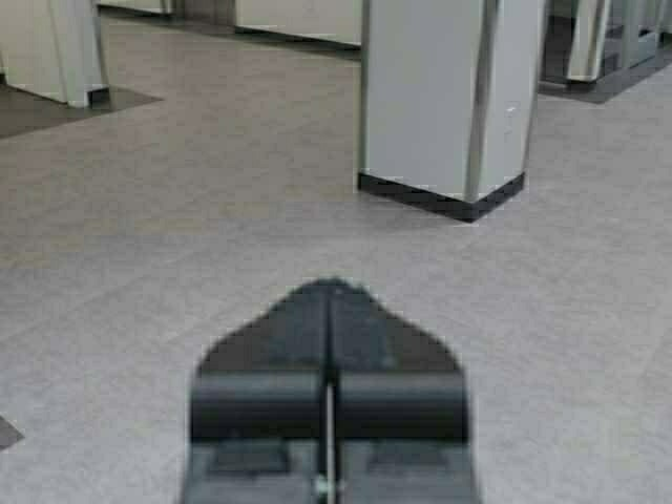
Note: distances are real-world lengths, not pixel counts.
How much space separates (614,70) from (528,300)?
4040 millimetres

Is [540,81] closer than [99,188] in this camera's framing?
No

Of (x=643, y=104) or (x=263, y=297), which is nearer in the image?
(x=263, y=297)

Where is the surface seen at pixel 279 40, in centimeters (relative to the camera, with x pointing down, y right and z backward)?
(-228.5, -56.3, -696.6)

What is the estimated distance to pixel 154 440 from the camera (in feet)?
5.977

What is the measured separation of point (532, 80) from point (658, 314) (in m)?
1.239

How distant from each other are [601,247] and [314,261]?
1.183 meters

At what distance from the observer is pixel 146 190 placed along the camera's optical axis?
3.361 metres

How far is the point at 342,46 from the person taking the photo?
262.68 inches

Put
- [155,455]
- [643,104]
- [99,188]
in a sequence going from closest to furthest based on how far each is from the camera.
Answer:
[155,455] < [99,188] < [643,104]

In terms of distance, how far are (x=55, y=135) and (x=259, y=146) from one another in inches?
48.75

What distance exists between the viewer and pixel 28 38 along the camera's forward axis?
4.717 m

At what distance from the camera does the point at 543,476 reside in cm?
171.8

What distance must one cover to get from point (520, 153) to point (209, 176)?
1535mm

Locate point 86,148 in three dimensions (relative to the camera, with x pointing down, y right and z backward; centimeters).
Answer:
(-67.2, -140.1, -390.4)

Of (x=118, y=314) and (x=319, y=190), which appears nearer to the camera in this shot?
(x=118, y=314)

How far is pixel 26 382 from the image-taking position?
2021 mm

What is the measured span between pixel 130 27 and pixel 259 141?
13.921 ft

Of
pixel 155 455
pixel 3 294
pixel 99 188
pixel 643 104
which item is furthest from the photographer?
pixel 643 104

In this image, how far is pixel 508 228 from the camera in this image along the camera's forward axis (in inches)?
117.94

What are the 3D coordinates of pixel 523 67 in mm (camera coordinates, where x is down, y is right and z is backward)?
(-866, 810, -2997)

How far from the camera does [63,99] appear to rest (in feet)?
15.487

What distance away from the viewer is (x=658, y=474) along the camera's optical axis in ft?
5.669
